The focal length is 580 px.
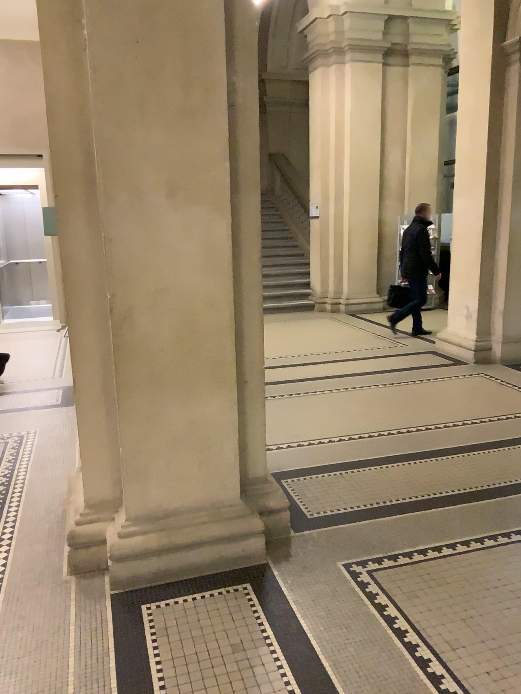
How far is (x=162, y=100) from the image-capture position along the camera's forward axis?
7.56ft

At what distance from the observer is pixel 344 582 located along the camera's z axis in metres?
2.54

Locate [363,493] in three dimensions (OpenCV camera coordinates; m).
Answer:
(0.61, 0.90, 3.37)

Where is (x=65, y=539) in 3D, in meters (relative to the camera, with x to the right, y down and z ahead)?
(-0.94, 0.97, 2.80)

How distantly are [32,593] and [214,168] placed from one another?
2.02 m

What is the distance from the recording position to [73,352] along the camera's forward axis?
8.47ft

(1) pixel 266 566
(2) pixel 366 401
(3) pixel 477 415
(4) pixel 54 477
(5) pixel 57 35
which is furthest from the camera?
(2) pixel 366 401

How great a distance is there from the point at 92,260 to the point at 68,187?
33 centimetres

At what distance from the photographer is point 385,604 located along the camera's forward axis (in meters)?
2.39

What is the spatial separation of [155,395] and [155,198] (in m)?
0.85

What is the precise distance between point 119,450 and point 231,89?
5.56 feet

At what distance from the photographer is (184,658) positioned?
212 cm

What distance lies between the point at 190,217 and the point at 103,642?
1.73m

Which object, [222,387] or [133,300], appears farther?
[222,387]

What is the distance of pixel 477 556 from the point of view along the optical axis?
2736 mm

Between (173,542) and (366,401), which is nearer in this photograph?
(173,542)

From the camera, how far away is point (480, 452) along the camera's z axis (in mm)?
3922

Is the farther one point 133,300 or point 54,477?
point 54,477

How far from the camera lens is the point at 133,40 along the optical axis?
2232 mm

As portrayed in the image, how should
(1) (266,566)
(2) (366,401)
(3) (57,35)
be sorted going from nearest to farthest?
(3) (57,35) → (1) (266,566) → (2) (366,401)

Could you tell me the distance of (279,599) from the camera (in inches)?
95.9

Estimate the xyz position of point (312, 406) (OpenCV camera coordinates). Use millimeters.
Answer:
(445, 569, 4875)

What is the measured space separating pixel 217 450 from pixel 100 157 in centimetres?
137
